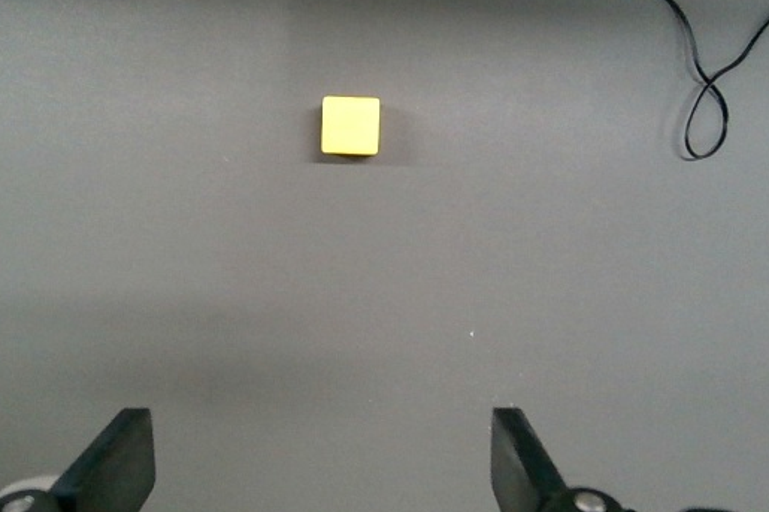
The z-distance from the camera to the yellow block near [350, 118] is 52 cm.
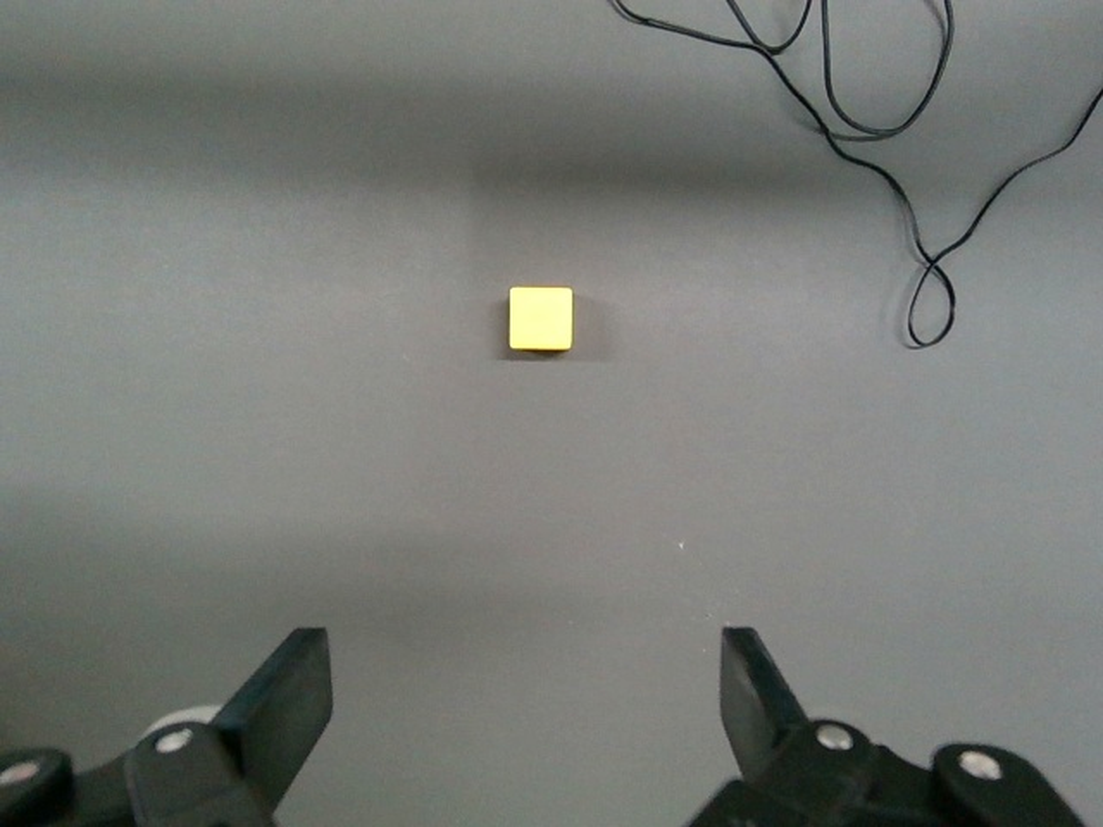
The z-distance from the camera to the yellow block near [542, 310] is 55 cm.
